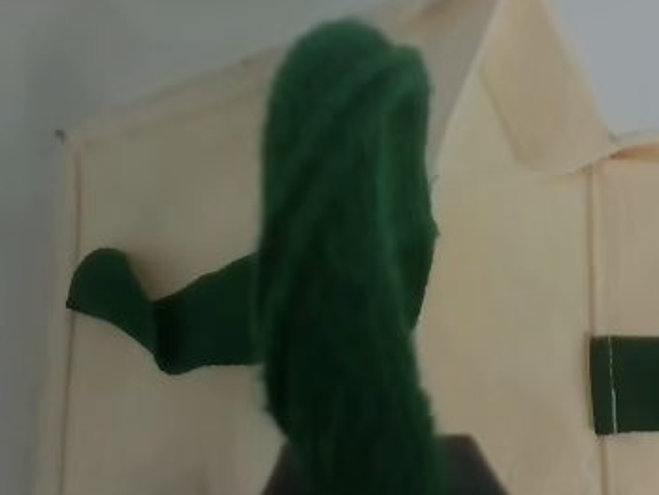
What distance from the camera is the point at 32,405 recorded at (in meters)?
0.465

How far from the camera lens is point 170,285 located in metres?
0.441

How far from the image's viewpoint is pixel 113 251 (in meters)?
0.456

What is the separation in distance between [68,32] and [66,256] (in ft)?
0.340

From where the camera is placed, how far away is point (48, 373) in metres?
0.468

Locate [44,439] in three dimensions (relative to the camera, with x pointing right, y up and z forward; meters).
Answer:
(-0.114, -0.077, 0.462)

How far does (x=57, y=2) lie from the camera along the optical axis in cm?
50.9

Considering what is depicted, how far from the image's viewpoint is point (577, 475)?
0.469m

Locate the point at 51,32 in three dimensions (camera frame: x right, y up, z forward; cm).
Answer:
(-12.2, 9.5, 50.6)

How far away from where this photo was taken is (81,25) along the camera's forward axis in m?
0.508

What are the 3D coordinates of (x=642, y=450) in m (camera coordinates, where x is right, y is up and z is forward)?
(0.129, -0.084, 0.475)

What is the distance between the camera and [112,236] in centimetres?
46.6

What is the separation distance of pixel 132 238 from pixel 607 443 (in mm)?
211

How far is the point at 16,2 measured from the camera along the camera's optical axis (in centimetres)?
50.8
